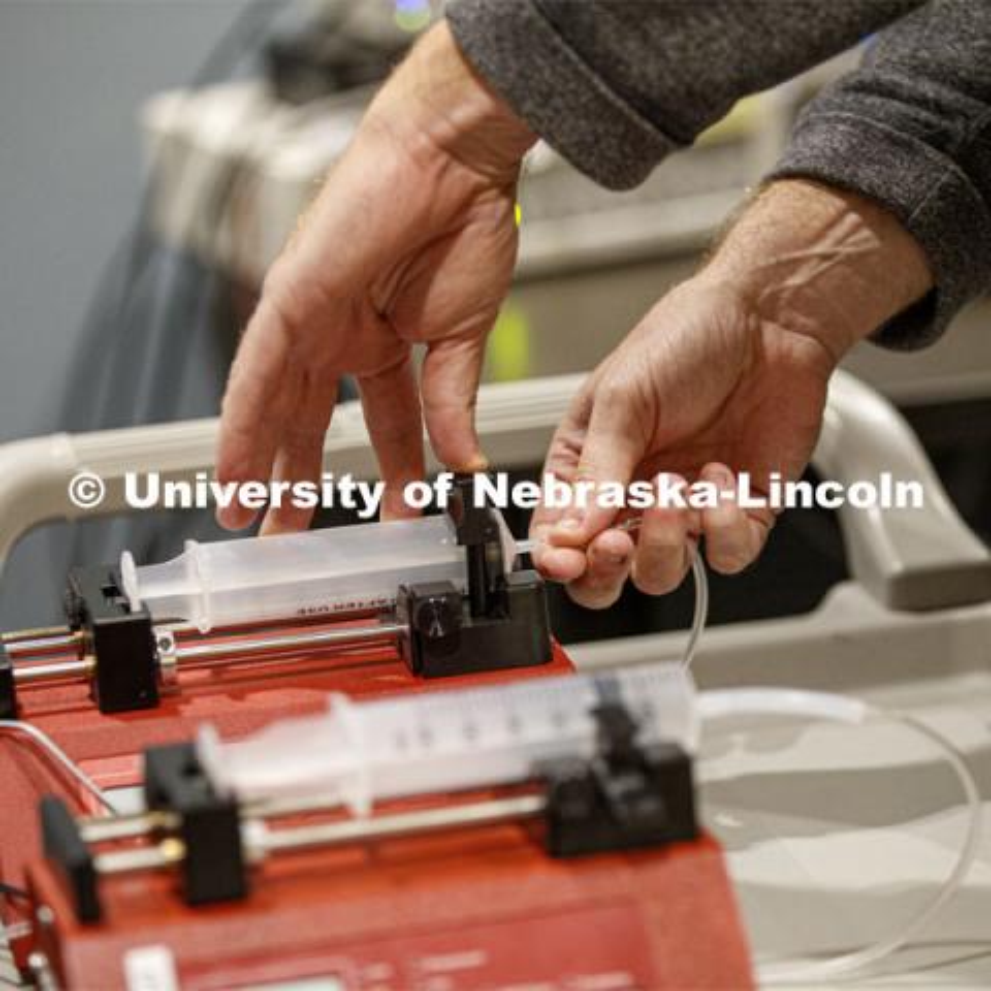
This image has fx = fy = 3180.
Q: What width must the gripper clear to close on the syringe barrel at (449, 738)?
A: 0.029 m
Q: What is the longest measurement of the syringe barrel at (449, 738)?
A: 0.145 m
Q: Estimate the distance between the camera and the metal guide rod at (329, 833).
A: 0.943 m
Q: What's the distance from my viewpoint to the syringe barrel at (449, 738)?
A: 0.952 m
